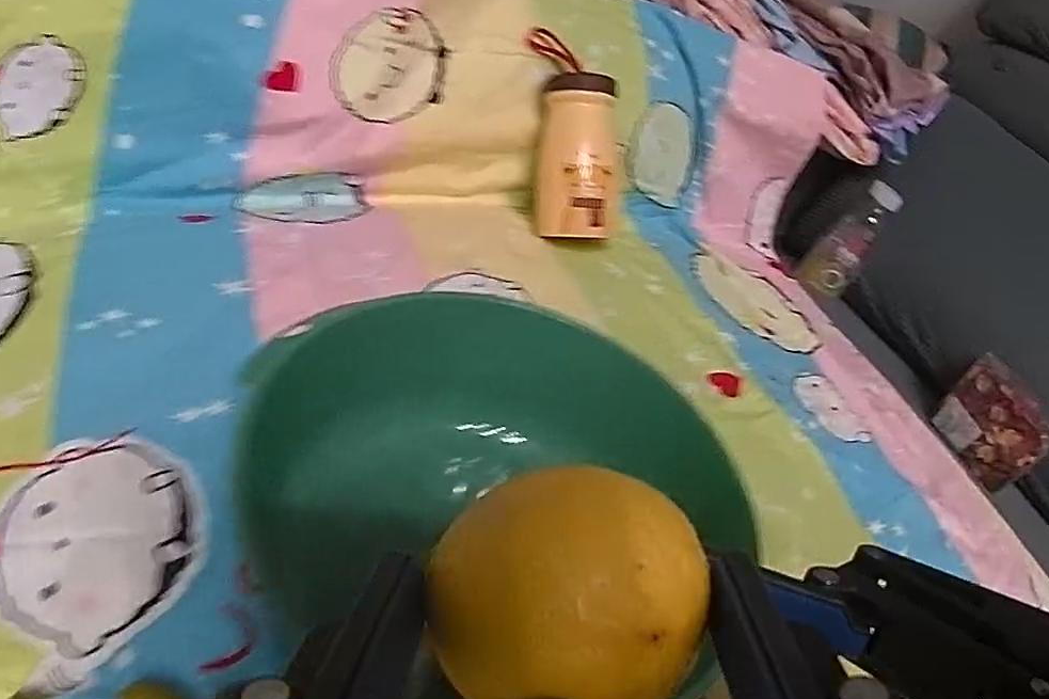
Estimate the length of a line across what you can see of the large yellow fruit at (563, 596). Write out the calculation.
True span ≈ 5.0 cm
Endpoints: (426, 598), (710, 594)
Apparent span = √((710 − 426)² + (598 − 594)²) = 284 px
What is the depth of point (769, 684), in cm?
8.0
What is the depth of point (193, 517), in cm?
25.0
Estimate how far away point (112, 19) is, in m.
0.307
